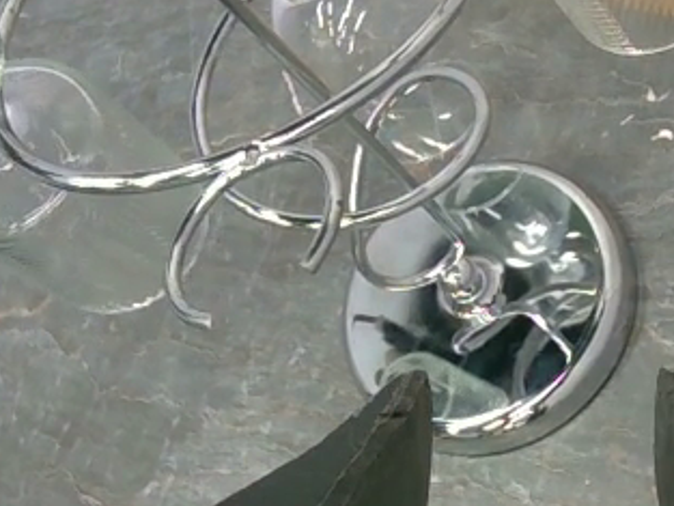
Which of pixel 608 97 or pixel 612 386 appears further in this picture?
pixel 608 97

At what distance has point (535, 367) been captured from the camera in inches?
15.94

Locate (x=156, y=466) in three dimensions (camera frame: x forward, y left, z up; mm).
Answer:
(517, 91, -112)

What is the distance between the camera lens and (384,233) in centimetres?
48.0

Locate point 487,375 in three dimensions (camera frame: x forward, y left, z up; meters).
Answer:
(0.416, -0.068, -0.055)

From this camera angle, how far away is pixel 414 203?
320 millimetres

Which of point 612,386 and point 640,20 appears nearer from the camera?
point 640,20

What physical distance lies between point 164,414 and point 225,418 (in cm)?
4.1

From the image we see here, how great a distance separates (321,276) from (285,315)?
2.8 cm

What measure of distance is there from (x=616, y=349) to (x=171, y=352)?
260mm

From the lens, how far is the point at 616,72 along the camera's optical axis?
0.47m

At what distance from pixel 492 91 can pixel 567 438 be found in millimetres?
202

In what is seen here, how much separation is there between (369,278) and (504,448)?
0.11 metres

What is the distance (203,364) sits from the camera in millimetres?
530

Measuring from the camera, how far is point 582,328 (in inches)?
15.77

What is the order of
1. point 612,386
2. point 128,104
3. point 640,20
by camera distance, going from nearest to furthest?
point 640,20
point 612,386
point 128,104

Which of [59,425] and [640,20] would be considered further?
[59,425]

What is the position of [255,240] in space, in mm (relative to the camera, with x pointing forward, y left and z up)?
(551, 43, 7)

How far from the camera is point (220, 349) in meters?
0.53

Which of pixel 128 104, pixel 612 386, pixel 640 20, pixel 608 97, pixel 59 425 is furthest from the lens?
pixel 128 104

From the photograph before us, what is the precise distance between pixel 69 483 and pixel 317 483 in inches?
18.82

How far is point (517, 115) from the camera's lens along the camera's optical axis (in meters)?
0.49

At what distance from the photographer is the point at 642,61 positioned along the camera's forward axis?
1.516ft
